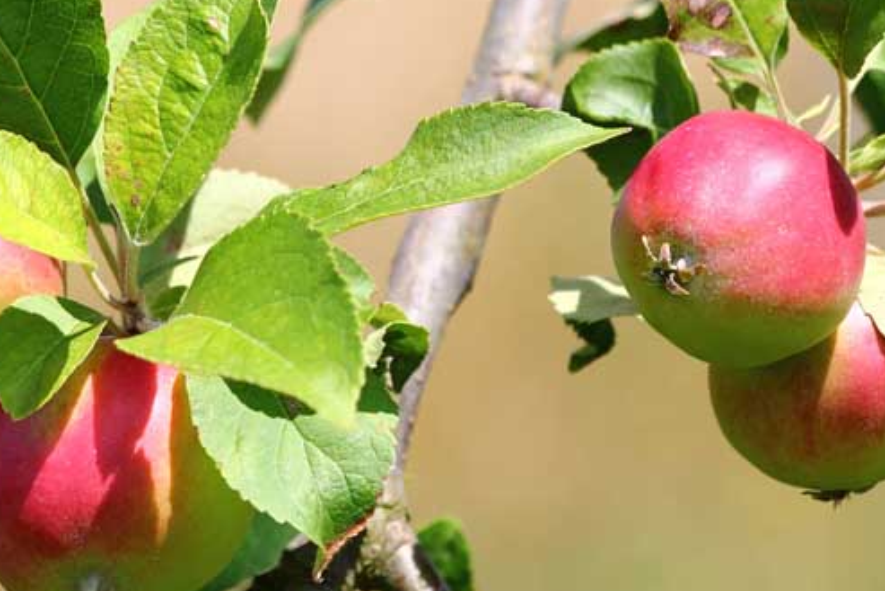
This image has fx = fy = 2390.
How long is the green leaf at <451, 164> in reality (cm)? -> about 7.8cm
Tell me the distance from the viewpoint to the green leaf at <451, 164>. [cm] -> about 54.4cm
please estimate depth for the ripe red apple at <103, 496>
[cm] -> about 55.9cm
